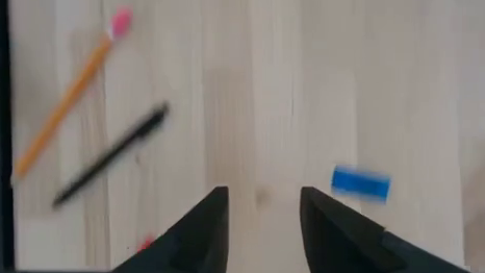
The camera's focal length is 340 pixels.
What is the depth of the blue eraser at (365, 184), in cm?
31.6
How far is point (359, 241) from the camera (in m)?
0.07
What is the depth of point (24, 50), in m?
0.33
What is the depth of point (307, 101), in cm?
31.6
